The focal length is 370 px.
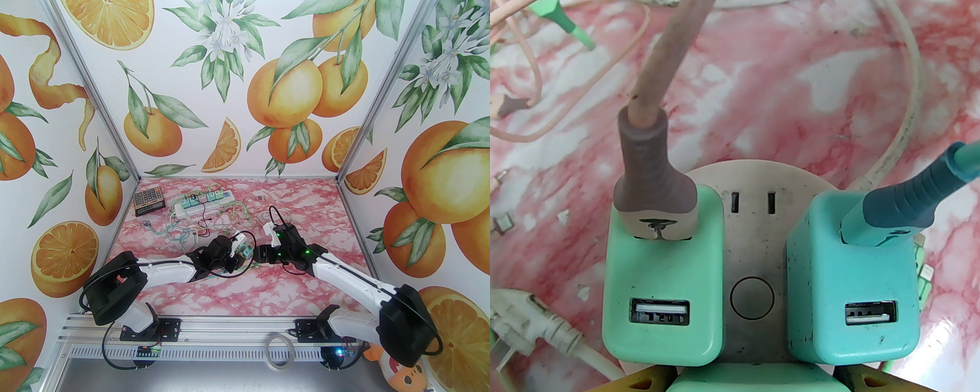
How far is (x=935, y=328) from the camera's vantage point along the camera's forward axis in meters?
0.140

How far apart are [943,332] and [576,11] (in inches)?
11.34

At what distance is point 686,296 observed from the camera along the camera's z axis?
0.071 meters

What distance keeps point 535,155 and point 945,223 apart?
0.210 m

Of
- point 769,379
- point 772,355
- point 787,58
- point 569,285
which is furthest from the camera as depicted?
point 787,58

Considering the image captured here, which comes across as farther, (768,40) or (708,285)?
(768,40)

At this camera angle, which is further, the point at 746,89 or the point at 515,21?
the point at 515,21

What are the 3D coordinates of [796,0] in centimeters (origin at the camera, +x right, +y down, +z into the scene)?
(3.9, -13.0, 21.5)

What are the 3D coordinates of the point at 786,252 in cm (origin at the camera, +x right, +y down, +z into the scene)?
(1.7, 1.9, 11.9)

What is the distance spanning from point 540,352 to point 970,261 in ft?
0.676

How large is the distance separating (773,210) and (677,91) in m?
0.092

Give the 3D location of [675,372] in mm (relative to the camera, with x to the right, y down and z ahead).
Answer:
(-16, 45, 84)

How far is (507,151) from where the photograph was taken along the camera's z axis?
168mm

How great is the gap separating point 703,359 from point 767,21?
0.644 ft

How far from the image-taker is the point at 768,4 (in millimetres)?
211

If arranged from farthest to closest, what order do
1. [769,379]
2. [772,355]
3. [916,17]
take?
[916,17]
[772,355]
[769,379]

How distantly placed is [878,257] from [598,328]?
0.116 metres

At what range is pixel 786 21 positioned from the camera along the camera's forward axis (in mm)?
206

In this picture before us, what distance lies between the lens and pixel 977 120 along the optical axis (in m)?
0.185

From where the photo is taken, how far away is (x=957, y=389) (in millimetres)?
128

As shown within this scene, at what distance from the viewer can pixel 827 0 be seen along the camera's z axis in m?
0.217

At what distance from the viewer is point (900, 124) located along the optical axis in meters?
0.180

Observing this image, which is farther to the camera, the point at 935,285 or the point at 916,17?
the point at 916,17
